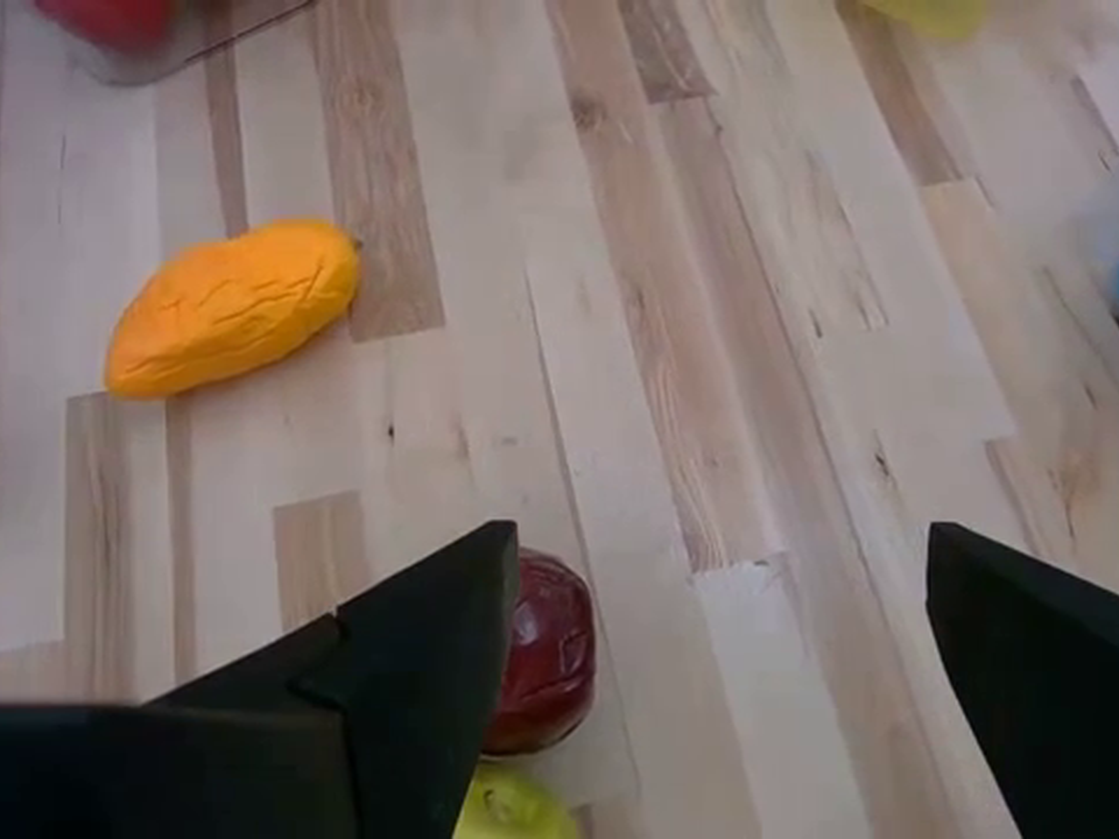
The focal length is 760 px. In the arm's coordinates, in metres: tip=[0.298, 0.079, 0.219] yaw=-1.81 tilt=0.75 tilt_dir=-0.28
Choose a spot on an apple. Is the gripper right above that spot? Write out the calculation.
Apple: pixel (514, 793)
Going straight down, the gripper lands at: (652, 671)
Error right in the picture ~ -0.051 m
Error up in the picture ~ -0.044 m
Picture right, in the arm's axes = (cos(yaw), sin(yaw)) = (cos(-1.81), sin(-1.81)) = (-0.237, -0.972)
Picture up, in the arm's axes = (-sin(yaw), cos(yaw)) = (0.972, -0.237)
Move = error right * picture right + error up * picture up = -0.051 * (-0.237, -0.972) + (-0.044) * (0.972, -0.237) = (-0.031, 0.060) m
Goal = tip + move = (0.298, 0.079) + (-0.031, 0.060) = (0.267, 0.139) m
Length of the move = sqrt((-0.031)**2 + 0.060**2) = 0.068 m
Lined up (within 0.02 m)? 0.068 >= 0.02, so no
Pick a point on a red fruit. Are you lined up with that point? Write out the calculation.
Red fruit: pixel (549, 665)
Going straight down, the gripper lands at: (652, 671)
Error right in the picture ~ -0.039 m
Error up in the picture ~ -0.003 m
Picture right, in the arm's axes = (cos(yaw), sin(yaw)) = (cos(-1.81), sin(-1.81)) = (-0.237, -0.972)
Picture up, in the arm's axes = (-sin(yaw), cos(yaw)) = (0.972, -0.237)
Move = error right * picture right + error up * picture up = -0.039 * (-0.237, -0.972) + (-0.003) * (0.972, -0.237) = (0.006, 0.039) m
Goal = tip + move = (0.298, 0.079) + (0.006, 0.039) = (0.304, 0.118) m
Length of the move = sqrt(0.006**2 + 0.039**2) = 0.039 m
Lined up (within 0.02 m)? 0.039 >= 0.02, so no
